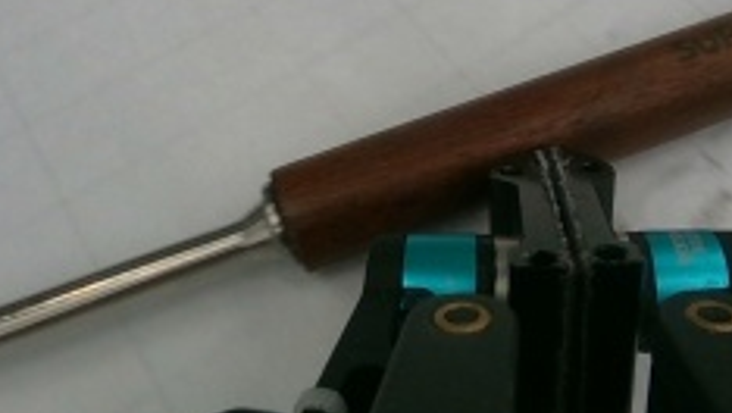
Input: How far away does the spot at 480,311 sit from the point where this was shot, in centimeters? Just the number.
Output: 6.8
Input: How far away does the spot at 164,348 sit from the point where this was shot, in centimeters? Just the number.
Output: 11.1
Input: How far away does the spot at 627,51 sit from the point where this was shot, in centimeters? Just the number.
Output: 11.1
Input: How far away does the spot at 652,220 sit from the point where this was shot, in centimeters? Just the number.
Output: 10.7
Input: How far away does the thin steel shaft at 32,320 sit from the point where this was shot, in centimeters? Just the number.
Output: 11.5
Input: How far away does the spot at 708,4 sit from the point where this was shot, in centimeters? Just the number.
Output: 12.6
